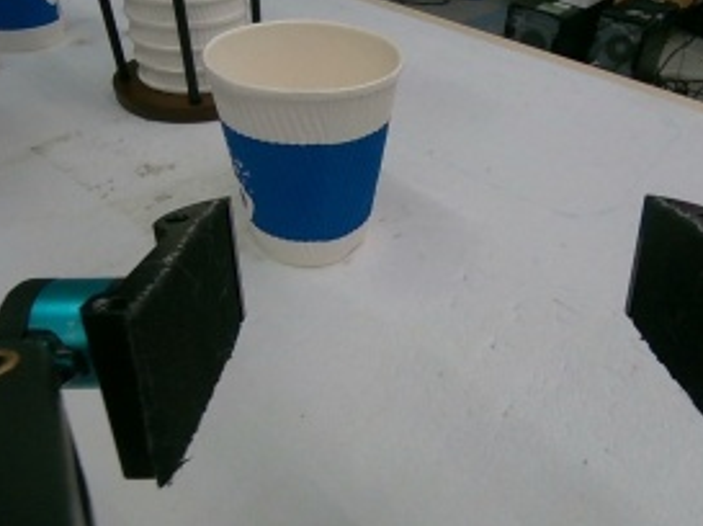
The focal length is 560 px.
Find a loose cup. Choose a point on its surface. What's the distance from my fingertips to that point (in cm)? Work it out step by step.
Where the fingertips would meet: at (435, 295), depth ≈ 11.2 cm
Loose cup: at (305, 140), depth ≈ 21.5 cm
Ahead = object depth − fingertip depth = 21.5 − 11.2 = 10.3 cm
Right of the fingertips ≈ -4.2 cm
Down from the fingertips ≈ -5.3 cm
Total distance = √(ahead² + right² + down²) = √(10.3² + (-4.2)² + (-5.3)²) = 12.3 cm
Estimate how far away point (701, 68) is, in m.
2.167
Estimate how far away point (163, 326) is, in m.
0.078
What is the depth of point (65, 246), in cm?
26.5
